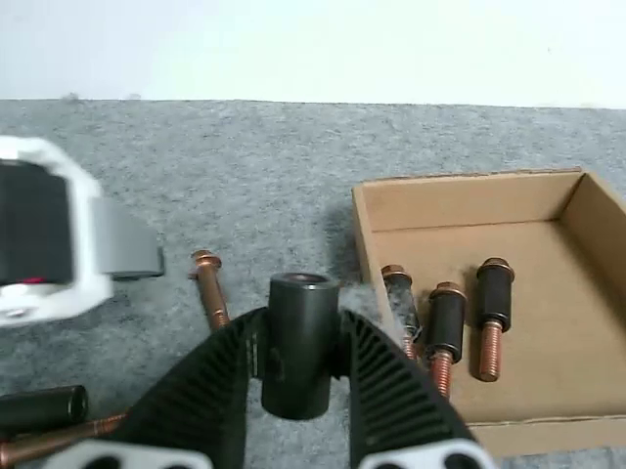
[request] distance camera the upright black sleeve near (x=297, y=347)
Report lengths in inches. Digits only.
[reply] 4.6
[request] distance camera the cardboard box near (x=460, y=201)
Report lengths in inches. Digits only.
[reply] 11.2
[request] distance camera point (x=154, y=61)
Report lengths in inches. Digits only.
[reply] 16.2
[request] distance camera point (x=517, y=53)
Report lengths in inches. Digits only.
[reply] 15.9
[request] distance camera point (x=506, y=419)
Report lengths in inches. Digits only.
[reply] 7.9
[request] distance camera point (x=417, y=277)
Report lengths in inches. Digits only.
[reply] 10.4
